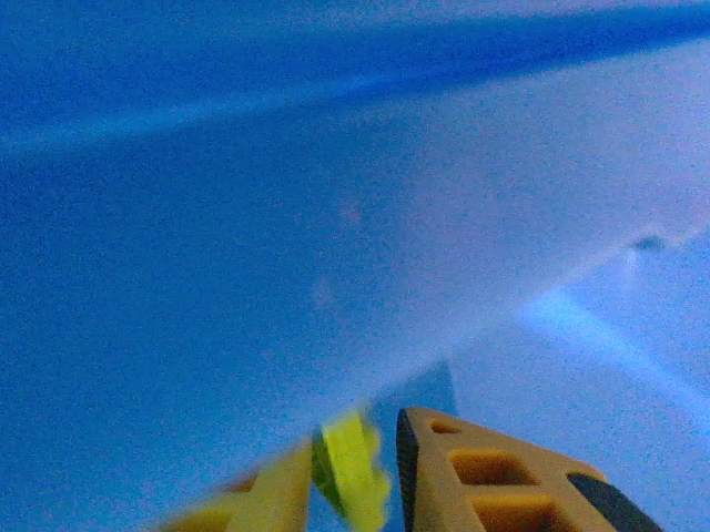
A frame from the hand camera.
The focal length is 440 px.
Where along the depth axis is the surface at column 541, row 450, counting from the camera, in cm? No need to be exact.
About 7 cm

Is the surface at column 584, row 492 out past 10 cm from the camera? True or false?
False

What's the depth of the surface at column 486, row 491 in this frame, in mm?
About 59 mm

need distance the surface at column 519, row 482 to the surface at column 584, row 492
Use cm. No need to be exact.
About 1 cm

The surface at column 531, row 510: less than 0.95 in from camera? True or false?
False

